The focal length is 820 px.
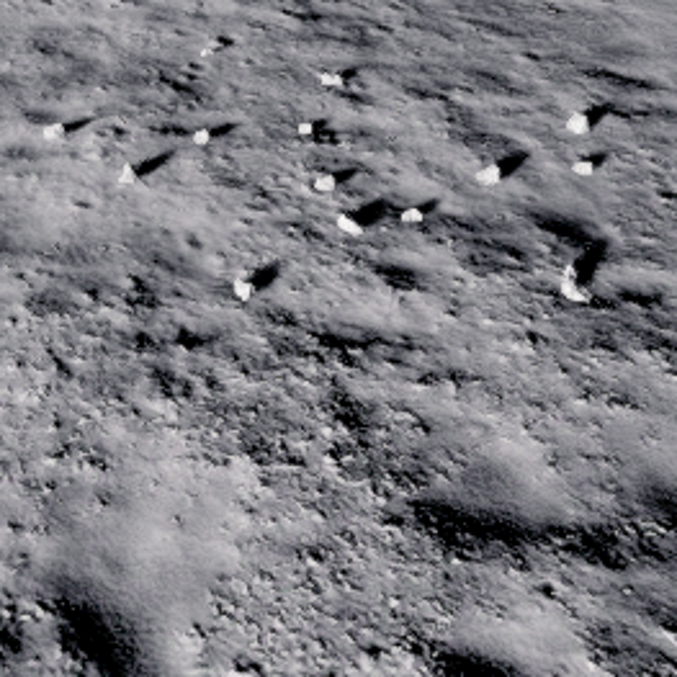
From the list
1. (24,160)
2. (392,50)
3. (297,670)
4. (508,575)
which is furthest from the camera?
(392,50)

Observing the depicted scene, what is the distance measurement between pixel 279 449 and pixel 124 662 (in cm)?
184

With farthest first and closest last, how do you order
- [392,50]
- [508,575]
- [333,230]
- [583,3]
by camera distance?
1. [583,3]
2. [392,50]
3. [333,230]
4. [508,575]

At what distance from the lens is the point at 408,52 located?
12302 millimetres

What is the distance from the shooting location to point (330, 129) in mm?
10480

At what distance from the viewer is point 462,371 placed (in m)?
6.91

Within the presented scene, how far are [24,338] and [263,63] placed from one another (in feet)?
20.7

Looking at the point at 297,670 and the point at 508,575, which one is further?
the point at 508,575

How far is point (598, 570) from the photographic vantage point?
17.6 ft

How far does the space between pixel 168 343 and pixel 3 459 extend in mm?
1612

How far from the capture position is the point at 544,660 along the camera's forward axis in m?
4.93

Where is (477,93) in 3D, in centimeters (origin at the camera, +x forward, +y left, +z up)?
(1112, -195, 339)

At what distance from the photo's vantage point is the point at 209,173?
32.0 ft

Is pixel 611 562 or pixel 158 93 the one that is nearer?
pixel 611 562

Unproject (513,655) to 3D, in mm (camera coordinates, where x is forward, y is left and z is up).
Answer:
(4974, -1078, -1911)

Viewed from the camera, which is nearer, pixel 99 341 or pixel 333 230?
pixel 99 341

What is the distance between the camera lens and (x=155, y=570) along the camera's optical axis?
5671mm

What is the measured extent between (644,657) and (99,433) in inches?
168

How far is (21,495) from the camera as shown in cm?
625

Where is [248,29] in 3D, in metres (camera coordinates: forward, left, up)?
(13.21, 1.39, 4.95)

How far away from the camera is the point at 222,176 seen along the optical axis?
968 cm

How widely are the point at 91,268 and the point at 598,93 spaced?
7.09 meters

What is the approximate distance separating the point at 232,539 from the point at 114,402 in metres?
1.77
